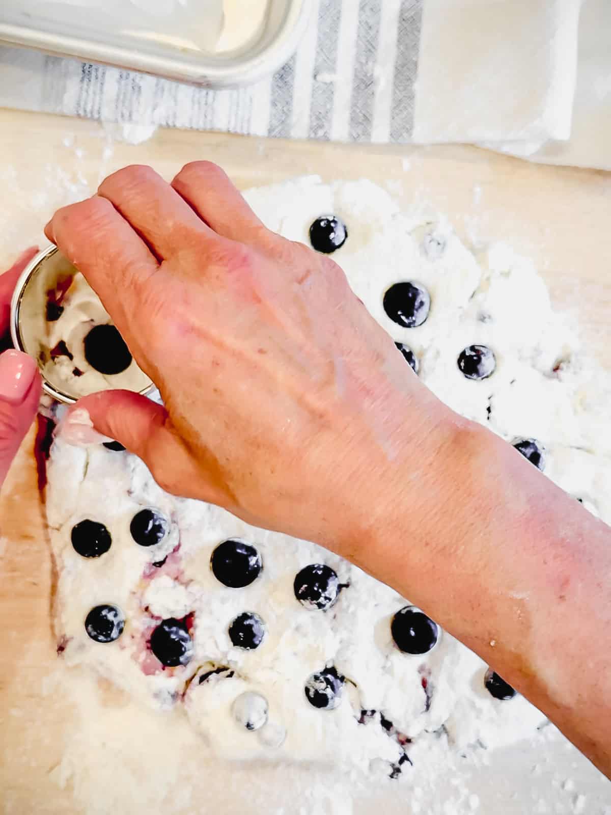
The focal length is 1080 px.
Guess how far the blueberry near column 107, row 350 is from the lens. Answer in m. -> 0.335
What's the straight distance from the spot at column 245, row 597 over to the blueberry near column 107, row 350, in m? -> 0.090
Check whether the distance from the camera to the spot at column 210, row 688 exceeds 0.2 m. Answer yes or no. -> Yes
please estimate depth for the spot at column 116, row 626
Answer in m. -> 0.344
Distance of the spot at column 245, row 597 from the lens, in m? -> 0.348
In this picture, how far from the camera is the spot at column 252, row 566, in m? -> 0.340
